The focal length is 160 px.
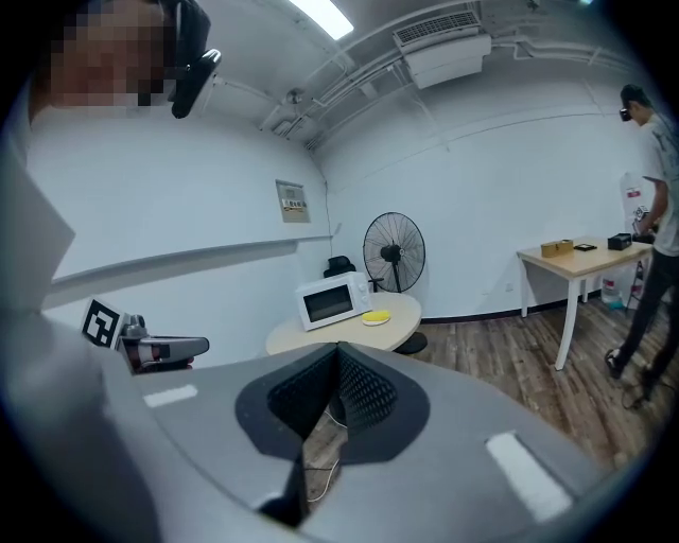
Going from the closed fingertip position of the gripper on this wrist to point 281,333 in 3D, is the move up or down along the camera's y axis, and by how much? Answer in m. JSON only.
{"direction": "down", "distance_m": 0.388}

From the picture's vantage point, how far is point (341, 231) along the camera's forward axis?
2445mm

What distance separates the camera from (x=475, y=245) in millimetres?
1452

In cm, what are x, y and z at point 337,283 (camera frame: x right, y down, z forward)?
(-0.8, 10.3, 94.7)

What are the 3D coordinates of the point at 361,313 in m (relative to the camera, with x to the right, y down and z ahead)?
(0.139, 0.297, 0.983)

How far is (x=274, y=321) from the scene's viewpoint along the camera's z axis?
1.60 metres

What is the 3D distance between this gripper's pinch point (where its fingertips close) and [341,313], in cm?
87.6

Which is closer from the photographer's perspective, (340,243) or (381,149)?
(381,149)

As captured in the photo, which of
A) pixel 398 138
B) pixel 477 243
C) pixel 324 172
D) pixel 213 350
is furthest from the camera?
pixel 324 172

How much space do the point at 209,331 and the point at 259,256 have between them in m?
0.88

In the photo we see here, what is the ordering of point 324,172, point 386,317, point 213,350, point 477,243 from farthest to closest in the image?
point 324,172 > point 477,243 > point 213,350 > point 386,317

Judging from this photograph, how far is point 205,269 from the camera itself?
115.9 cm

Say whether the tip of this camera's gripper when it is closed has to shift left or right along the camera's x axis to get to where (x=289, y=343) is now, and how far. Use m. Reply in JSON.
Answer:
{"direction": "left", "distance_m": 0.270}

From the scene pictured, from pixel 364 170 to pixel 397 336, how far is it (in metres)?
2.17

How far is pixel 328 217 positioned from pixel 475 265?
209.7 cm

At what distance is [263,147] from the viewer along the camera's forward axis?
1612 mm

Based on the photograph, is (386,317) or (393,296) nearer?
(386,317)

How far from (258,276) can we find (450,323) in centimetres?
234.7

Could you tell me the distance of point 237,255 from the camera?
1.41 meters

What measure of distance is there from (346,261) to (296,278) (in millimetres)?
780

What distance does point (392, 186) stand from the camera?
1874mm

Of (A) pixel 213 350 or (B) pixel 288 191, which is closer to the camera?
(A) pixel 213 350

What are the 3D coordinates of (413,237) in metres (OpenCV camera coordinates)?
(0.699, -0.278, 1.418)

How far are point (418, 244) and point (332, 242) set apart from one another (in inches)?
55.27

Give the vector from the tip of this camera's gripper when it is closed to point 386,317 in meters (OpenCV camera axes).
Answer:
(0.257, 0.217, 0.696)

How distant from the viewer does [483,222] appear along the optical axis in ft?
4.46

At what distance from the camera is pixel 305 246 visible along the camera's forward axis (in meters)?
2.04
